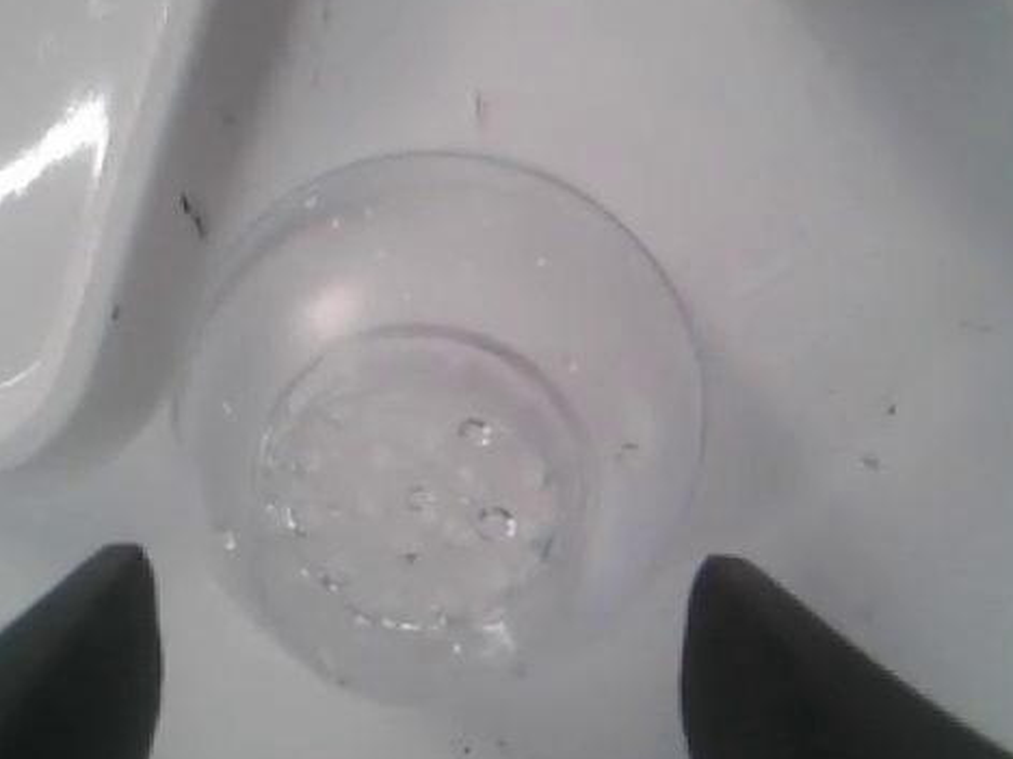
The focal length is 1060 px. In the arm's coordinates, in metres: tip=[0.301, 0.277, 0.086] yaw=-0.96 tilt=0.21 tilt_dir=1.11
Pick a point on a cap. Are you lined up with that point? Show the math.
Cap: at (444, 424)
Spot straight below the gripper: (450, 508)
Offset right in the picture ≈ -0.001 m
Offset up in the picture ≈ 0.016 m
Picture right, in the arm's axes = (cos(yaw), sin(yaw)) = (cos(-0.96), sin(-0.96)) = (0.574, -0.819)
Picture up, in the arm's axes = (-sin(yaw), cos(yaw)) = (0.819, 0.574)
Move = offset right * picture right + offset up * picture up = -0.001 * (0.574, -0.819) + 0.016 * (0.819, 0.574) = (0.013, 0.010) m
Goal = tip + move = (0.301, 0.277) + (0.013, 0.010) = (0.314, 0.287) m
Length of the move = sqrt(0.013^2 + 0.010^2) = 0.016 m
Lined up (within 0.02 m)? 0.016 < 0.02, so yes
